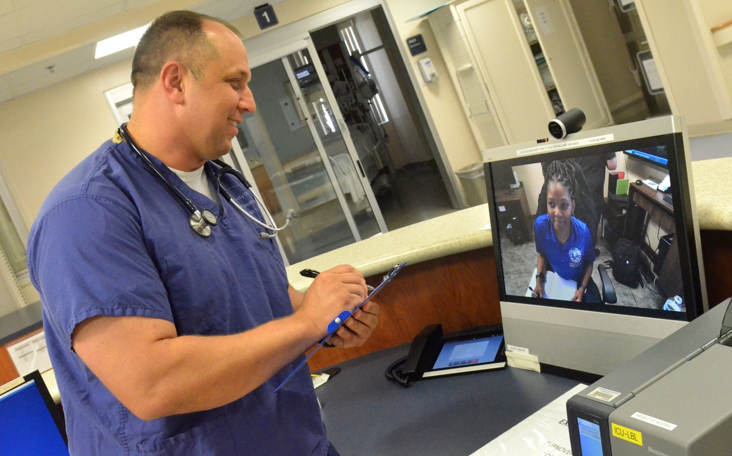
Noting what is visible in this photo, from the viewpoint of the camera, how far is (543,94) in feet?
18.4

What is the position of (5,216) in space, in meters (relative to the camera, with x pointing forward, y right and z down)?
(5.82, -3.53, -0.11)

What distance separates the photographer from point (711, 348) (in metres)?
0.72

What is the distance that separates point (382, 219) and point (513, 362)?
505cm

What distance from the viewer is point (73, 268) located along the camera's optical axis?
764 mm

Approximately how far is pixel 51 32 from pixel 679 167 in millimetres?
4840

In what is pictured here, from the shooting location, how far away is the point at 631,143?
0.97 m

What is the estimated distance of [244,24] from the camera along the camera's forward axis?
19.6 ft

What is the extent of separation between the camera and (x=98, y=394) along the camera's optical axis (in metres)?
0.88

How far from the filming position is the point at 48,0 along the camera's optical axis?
12.5 ft

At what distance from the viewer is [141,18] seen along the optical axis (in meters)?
4.72

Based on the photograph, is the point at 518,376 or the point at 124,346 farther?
the point at 518,376

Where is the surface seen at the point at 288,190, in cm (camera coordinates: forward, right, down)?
(623, -81, -39)

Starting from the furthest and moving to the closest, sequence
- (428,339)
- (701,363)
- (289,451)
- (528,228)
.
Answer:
(428,339)
(528,228)
(289,451)
(701,363)

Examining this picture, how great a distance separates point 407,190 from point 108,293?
7766 mm

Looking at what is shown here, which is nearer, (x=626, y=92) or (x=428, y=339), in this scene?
(x=428, y=339)

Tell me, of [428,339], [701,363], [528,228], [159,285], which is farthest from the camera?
[428,339]

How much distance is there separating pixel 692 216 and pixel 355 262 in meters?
0.99

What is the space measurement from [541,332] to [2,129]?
5895 millimetres

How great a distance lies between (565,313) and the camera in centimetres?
116

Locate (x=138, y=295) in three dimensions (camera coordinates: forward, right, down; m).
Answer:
(0.78, -0.30, 0.09)

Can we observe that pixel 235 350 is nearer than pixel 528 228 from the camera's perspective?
Yes

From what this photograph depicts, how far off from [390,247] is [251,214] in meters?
0.64
